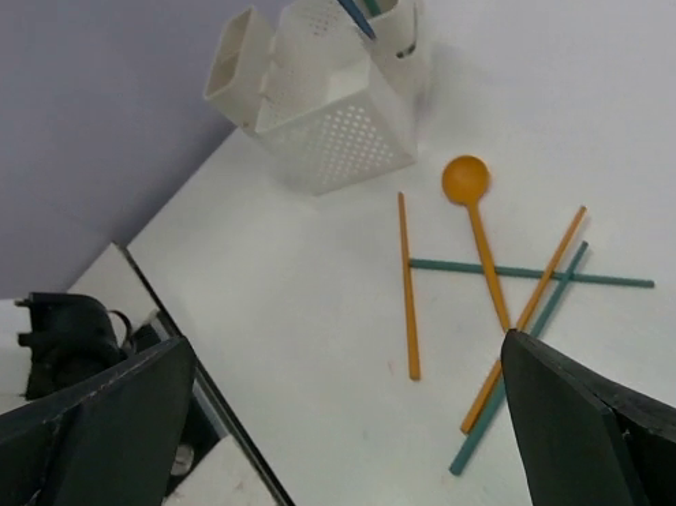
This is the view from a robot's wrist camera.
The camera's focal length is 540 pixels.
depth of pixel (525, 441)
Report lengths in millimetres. 126 millimetres
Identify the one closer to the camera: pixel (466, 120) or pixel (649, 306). Pixel (649, 306)
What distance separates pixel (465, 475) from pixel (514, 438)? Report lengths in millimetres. 40 millimetres
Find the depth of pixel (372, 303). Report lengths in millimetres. 459 millimetres
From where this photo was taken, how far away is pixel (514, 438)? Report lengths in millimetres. 339 millimetres
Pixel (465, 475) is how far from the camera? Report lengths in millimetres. 343 millimetres
